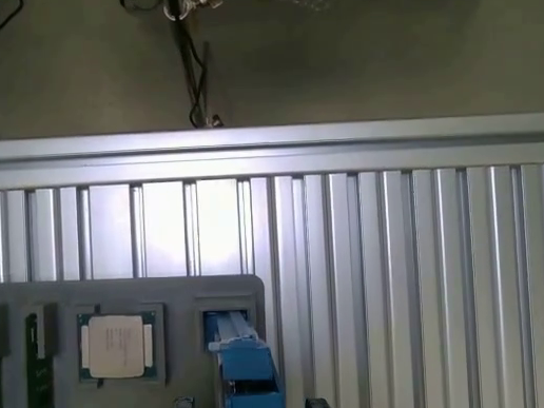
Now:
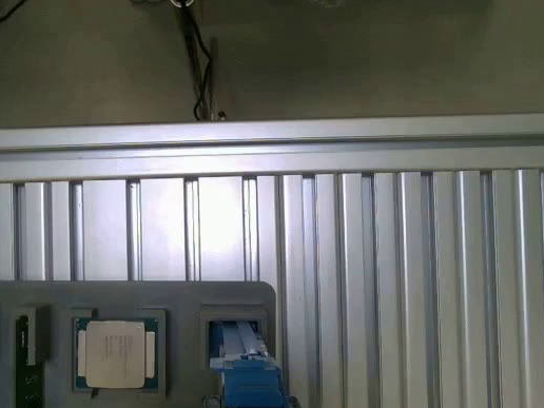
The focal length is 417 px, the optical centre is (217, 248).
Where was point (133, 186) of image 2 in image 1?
[135, 190]
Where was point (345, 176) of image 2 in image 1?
[331, 176]
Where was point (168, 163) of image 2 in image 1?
[167, 168]
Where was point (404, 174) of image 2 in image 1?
[386, 173]
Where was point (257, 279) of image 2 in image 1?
[253, 272]
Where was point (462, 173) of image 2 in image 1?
[439, 171]
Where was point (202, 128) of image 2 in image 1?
[198, 134]
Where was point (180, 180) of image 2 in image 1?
[179, 184]
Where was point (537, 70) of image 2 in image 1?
[522, 67]
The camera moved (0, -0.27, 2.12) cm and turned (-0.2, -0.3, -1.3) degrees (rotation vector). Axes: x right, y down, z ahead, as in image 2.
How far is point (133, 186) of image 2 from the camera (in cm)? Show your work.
In image 1: (135, 190)
Lens distortion: small
With the camera's turn undone = (135, 190) rotated by (0.2, 0.3, 1.3) degrees = (139, 187)
Parallax in x = 139 - 133 = 6 px, too small to triangulate
Estimated depth ≈ 28.6 cm
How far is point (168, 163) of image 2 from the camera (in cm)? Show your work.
In image 1: (167, 168)
Lens distortion: small
With the camera's turn undone = (167, 168) rotated by (0.2, 0.3, 1.3) degrees = (171, 165)
Parallax in x = 171 - 168 = 3 px, too small to triangulate
Estimated depth ≈ 28.4 cm
